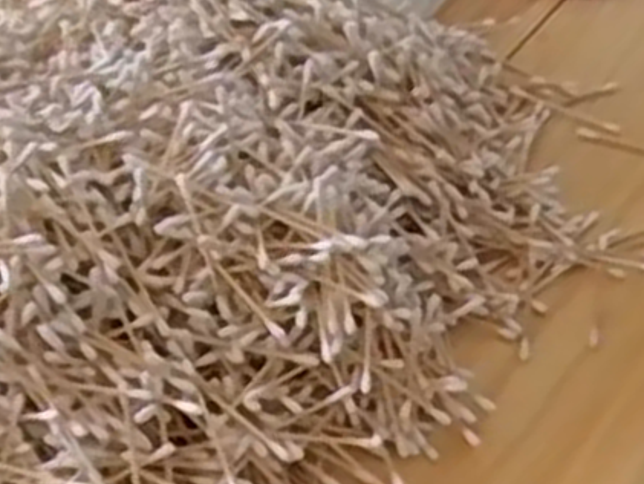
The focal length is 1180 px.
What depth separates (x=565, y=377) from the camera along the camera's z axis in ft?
1.930

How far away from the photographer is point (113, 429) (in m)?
0.528

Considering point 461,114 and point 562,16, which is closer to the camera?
point 461,114

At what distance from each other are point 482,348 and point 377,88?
152 millimetres

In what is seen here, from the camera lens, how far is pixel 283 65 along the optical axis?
639 mm

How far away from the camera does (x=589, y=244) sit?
24.85 inches

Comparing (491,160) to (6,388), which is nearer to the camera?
(6,388)

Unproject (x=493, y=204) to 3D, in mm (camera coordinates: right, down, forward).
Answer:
(95, -21, 649)

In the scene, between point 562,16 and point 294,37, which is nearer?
point 294,37

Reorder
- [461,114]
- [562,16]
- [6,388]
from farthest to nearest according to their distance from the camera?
[562,16]
[461,114]
[6,388]

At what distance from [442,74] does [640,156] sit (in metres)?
0.126

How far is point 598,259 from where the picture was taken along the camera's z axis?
2.055 feet

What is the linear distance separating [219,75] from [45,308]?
0.504 feet

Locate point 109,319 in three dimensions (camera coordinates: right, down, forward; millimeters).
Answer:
(-96, 36, 550)

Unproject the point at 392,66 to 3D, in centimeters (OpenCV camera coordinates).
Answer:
(3.9, -9.4, 64.6)

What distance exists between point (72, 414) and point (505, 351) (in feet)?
0.711

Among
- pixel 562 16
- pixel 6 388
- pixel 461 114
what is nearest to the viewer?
pixel 6 388

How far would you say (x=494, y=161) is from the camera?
661 mm

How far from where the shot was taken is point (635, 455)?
0.557m

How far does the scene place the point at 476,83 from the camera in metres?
0.683

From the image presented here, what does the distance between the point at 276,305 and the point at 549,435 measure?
14.8cm

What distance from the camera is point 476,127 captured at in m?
0.670

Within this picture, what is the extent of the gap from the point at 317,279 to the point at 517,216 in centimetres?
14.9
